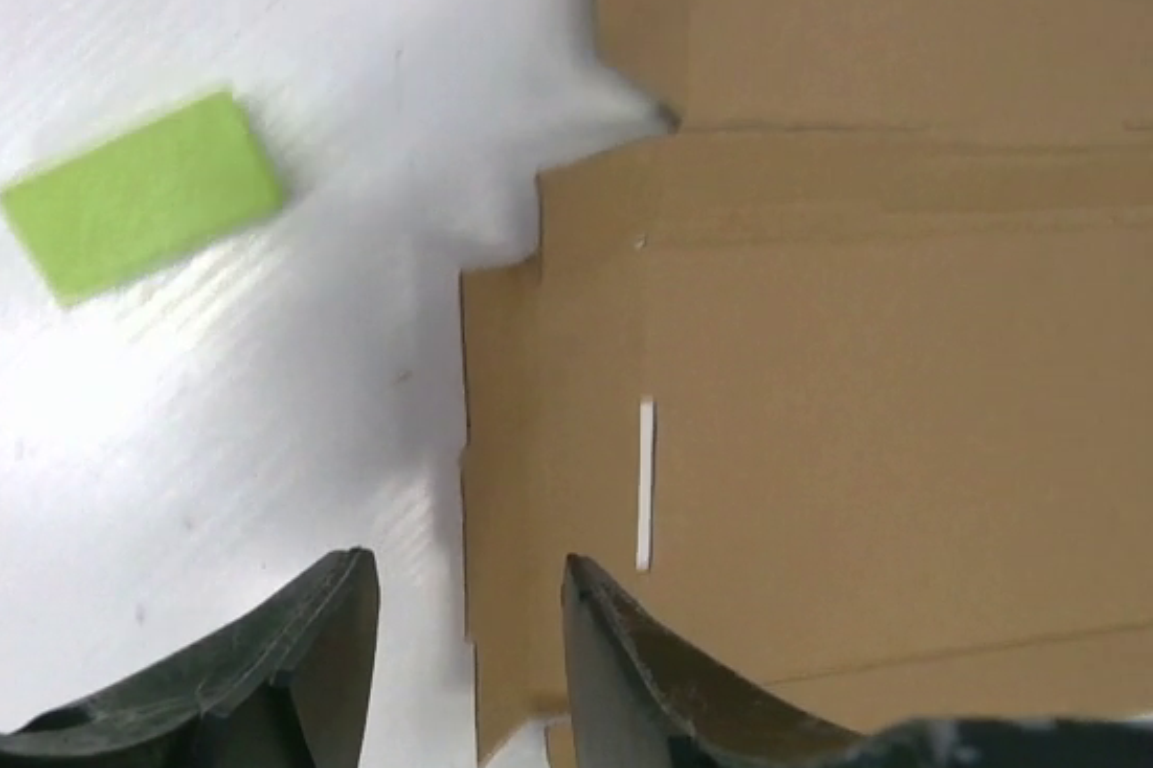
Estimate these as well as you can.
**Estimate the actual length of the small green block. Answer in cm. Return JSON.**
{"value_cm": 5.0}

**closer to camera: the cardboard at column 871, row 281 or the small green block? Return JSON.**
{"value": "small green block"}

